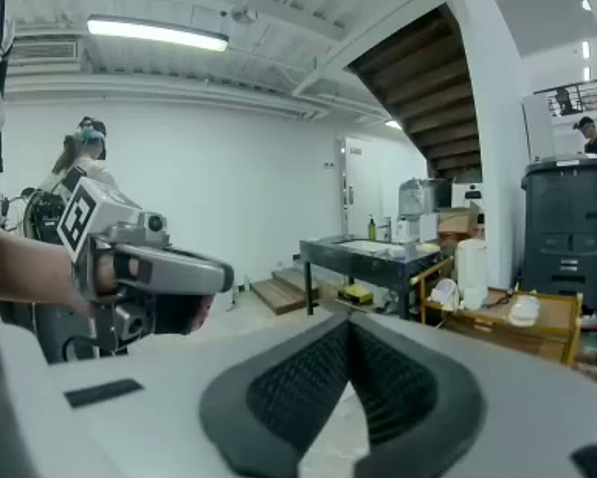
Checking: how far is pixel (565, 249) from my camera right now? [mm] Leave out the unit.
801
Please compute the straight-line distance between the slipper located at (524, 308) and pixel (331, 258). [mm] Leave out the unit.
1086
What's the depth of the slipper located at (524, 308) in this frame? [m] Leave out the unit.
0.610
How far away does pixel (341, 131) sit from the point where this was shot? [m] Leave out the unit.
3.840
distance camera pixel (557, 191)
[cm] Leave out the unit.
79.9
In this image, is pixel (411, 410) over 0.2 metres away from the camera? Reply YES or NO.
NO.
